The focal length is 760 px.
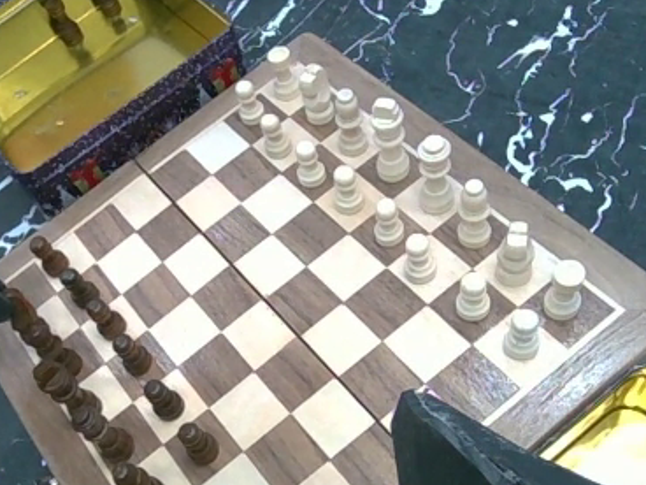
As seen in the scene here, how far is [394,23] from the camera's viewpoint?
540 mm

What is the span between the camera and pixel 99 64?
0.569 m

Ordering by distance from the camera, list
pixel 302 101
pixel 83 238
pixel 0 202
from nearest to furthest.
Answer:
1. pixel 83 238
2. pixel 302 101
3. pixel 0 202

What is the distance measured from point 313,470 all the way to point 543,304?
0.134 m

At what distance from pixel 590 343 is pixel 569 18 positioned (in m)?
0.239

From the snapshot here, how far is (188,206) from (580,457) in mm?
247

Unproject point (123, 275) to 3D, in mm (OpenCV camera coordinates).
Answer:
(-116, 18, 430)

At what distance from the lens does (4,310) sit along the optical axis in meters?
0.377

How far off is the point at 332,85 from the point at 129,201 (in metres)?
0.144

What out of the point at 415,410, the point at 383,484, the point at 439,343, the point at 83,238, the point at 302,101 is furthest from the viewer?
the point at 302,101

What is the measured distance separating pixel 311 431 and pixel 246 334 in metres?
0.065

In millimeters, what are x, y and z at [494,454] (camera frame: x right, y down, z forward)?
(23, 29, 107)

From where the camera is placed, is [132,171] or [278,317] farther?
[132,171]

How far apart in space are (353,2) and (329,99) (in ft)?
0.445

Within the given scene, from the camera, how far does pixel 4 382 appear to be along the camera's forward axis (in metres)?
0.404

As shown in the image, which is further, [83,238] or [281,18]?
[281,18]

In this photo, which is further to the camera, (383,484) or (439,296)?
(439,296)

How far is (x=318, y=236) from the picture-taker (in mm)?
422

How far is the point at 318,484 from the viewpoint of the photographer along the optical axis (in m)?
0.346

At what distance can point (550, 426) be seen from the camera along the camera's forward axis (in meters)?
0.347

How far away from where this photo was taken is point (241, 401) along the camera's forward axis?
1.230ft

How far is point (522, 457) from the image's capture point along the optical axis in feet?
0.353

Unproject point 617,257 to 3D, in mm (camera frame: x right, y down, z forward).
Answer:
(139, 8, 387)
